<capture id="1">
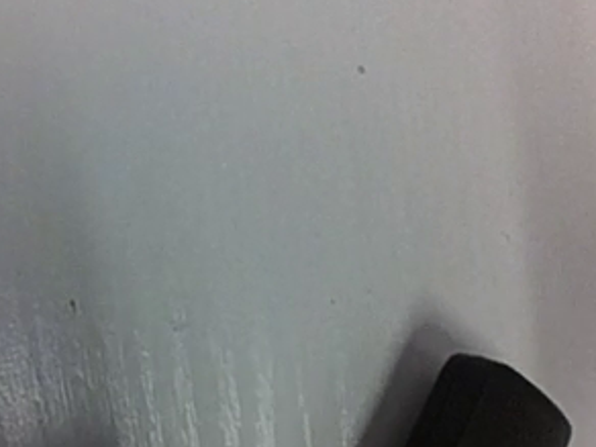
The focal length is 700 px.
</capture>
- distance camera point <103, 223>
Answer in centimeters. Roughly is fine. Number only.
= 8
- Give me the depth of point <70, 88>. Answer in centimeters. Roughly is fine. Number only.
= 8
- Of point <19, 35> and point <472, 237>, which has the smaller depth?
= point <19, 35>
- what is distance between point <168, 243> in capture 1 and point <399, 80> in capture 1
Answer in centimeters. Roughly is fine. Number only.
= 5
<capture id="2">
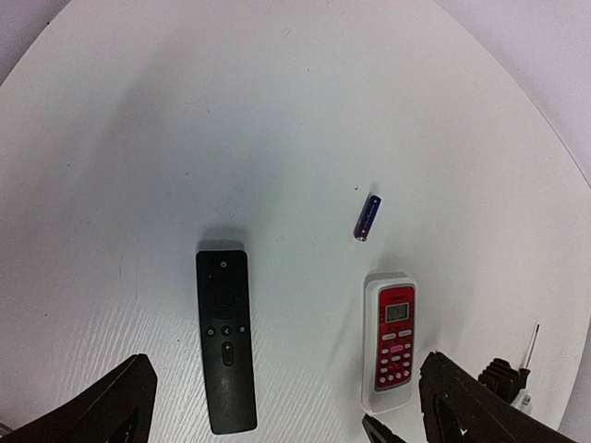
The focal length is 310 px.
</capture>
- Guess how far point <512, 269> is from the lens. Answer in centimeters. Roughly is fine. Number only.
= 36
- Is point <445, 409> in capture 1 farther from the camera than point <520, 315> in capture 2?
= No
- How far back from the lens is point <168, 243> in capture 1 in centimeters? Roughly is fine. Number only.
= 9
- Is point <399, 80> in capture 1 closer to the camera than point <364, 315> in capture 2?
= Yes
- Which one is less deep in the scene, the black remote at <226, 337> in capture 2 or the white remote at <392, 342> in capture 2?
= black remote
